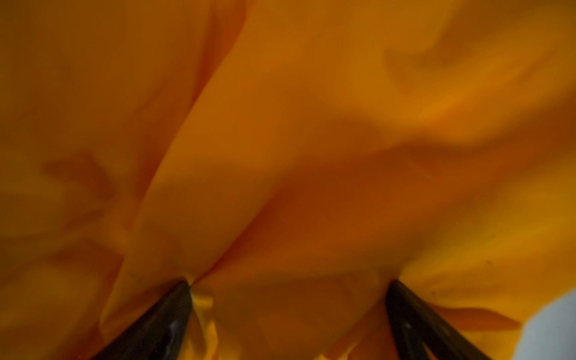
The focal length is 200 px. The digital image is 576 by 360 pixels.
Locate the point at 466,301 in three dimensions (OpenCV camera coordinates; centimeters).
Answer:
(8.9, 5.8, 10.0)

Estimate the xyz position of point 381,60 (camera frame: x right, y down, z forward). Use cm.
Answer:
(3.5, -4.0, 7.6)

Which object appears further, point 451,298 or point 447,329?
point 451,298

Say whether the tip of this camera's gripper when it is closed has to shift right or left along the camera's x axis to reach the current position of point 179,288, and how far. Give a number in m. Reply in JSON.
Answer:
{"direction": "left", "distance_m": 0.045}

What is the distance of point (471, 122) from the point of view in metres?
0.077

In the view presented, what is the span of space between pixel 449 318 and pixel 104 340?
0.166 m

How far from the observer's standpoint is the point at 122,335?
0.211 feet

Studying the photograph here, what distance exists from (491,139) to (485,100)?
1.4 cm

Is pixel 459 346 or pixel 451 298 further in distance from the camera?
pixel 451 298

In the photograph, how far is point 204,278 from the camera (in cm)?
9.5

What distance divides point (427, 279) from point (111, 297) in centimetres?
14.5

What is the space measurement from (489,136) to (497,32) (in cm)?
3.3

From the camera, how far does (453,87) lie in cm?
7.5

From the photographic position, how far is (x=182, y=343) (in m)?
0.092

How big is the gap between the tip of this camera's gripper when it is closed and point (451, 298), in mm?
83

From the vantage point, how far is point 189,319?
0.095m

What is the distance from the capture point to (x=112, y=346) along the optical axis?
0.199 feet

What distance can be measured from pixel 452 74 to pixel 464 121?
0.056 feet

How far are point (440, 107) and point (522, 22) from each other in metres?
0.032

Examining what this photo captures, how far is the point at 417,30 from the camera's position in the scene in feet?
0.235

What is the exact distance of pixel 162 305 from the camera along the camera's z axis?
0.253 ft

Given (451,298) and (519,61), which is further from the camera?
(451,298)

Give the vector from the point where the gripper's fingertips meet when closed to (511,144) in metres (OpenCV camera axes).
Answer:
(0.086, -0.062, -0.017)

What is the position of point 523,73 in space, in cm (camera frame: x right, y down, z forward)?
(8.5, -3.4, 7.2)
